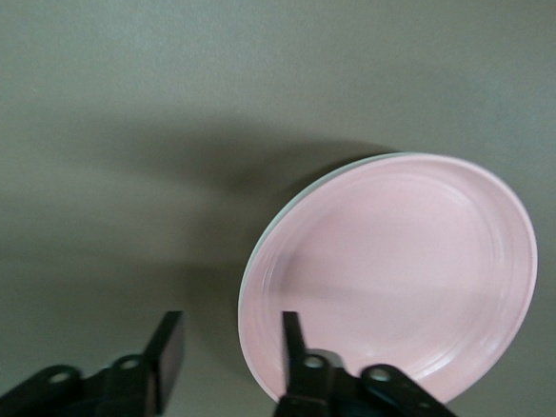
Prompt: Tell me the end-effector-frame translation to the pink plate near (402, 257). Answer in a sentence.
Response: The fingertips will meet the pink plate after a gripper-frame move of 11.1cm right, 1.0cm up and 8.8cm forward.

